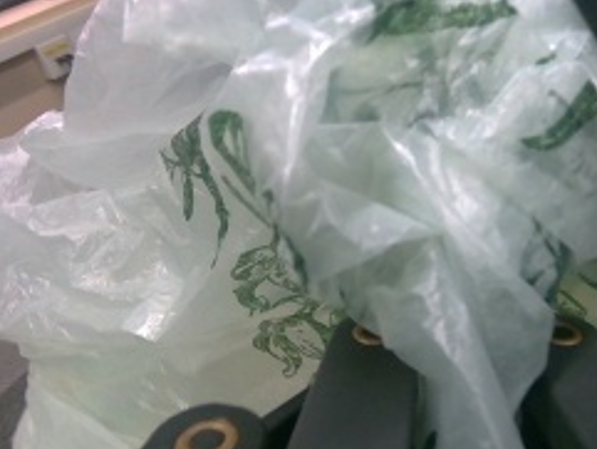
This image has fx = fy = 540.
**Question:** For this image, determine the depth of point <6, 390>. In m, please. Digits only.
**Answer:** 1.45

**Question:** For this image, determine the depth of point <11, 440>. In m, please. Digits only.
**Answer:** 1.32

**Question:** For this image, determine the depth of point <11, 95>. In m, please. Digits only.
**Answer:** 1.35

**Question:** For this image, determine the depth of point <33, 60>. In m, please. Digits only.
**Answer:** 1.35

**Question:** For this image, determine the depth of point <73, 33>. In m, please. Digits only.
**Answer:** 1.38

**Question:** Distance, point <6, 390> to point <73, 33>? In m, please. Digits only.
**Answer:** 0.89

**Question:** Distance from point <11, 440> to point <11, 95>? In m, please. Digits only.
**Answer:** 0.79

